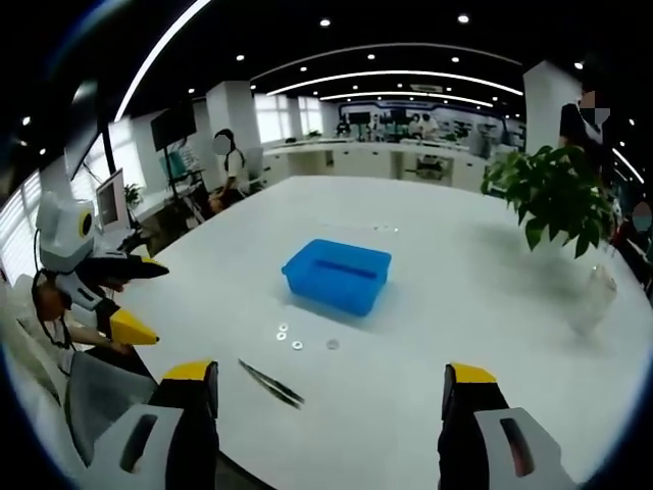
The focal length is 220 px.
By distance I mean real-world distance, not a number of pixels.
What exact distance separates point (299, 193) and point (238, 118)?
3.649 metres

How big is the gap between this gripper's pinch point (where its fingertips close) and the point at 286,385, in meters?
0.177

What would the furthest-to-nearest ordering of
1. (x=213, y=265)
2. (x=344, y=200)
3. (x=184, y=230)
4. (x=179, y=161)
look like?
(x=184, y=230) > (x=179, y=161) > (x=344, y=200) > (x=213, y=265)

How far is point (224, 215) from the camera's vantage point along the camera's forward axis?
80.1 cm

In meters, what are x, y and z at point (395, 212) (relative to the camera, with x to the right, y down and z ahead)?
(0.213, -0.152, 0.663)

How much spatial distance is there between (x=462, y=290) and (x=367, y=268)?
19.7cm

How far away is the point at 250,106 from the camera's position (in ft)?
10.921

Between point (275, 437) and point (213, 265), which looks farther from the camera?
point (213, 265)

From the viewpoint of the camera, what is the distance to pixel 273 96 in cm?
422.9

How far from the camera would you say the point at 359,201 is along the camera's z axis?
76.6 cm

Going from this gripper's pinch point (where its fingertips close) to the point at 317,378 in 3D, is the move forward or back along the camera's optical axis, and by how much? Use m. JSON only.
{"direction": "forward", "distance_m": 0.134}

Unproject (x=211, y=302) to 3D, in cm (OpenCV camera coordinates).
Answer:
(-24.2, 8.8, 39.4)

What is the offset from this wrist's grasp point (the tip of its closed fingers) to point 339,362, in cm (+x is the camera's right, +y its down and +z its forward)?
(1.0, 8.1, 15.1)

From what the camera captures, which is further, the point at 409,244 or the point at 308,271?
the point at 409,244

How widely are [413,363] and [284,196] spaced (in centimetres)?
83.6

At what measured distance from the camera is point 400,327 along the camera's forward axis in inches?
12.41

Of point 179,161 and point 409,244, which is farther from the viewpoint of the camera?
point 179,161

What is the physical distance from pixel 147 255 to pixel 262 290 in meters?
0.463

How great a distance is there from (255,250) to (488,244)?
2.082 ft

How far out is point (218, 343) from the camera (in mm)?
310

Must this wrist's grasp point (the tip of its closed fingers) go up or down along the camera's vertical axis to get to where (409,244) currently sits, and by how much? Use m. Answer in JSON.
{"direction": "up", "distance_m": 0.100}

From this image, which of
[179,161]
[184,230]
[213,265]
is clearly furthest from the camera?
[184,230]

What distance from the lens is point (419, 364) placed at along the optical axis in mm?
256

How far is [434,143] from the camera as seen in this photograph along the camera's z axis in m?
3.404

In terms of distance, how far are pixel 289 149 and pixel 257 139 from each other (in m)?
1.275

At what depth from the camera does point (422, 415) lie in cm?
19.5

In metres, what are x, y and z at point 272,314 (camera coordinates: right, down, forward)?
(-0.098, 0.096, 0.360)
